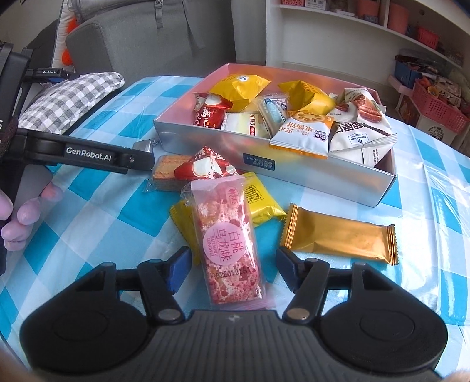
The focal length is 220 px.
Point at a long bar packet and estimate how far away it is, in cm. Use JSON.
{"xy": [227, 244], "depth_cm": 13.8}
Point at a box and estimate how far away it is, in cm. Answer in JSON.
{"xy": [293, 164], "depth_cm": 19.2}
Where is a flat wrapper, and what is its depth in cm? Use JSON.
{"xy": [340, 236], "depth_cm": 16.3}
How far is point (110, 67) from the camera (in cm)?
39.8
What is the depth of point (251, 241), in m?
0.139
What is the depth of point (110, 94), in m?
0.386
